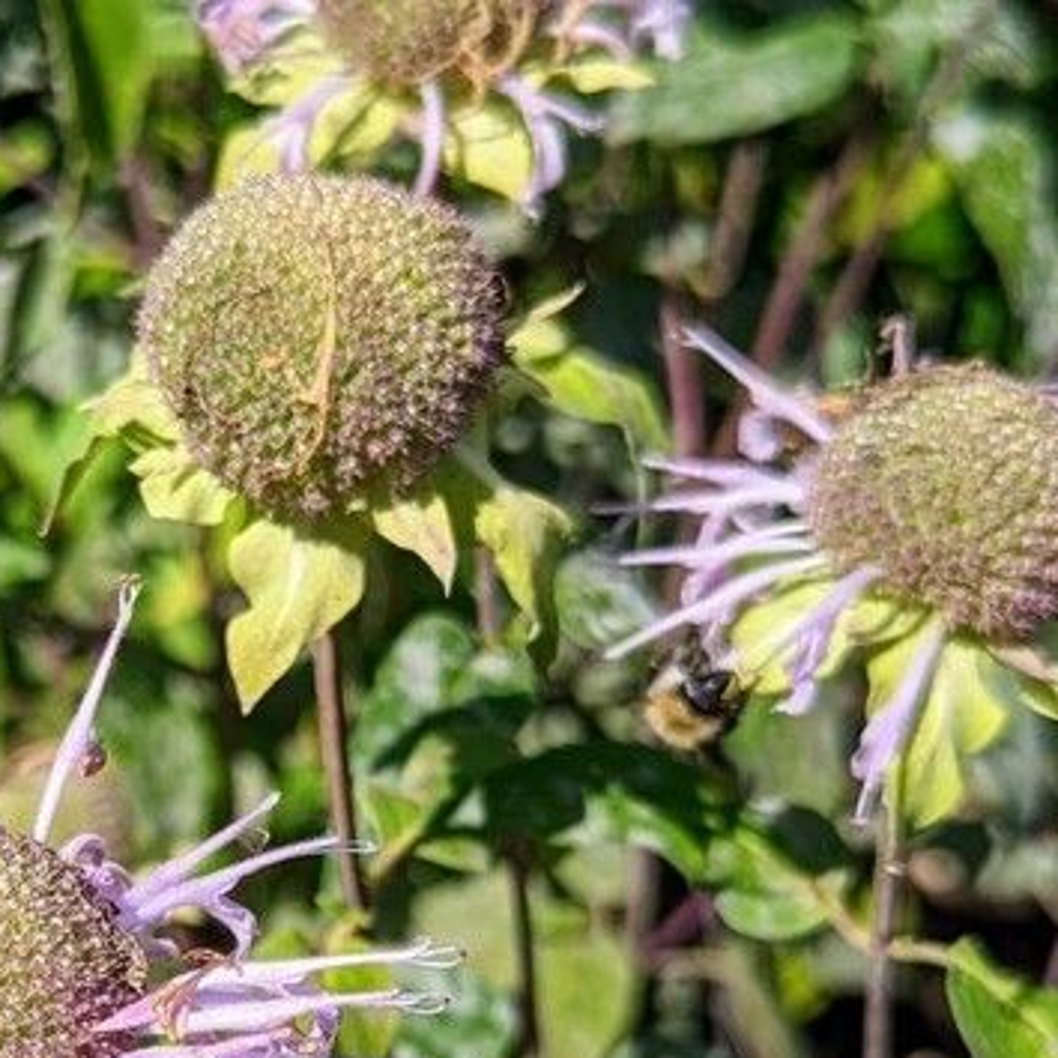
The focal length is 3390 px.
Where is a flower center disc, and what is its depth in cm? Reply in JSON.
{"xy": [321, 336], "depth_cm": 21.1}
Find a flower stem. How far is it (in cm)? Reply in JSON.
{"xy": [877, 1047], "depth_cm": 23.0}
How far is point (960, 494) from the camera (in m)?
0.215
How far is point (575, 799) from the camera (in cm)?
23.5
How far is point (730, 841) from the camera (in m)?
0.236
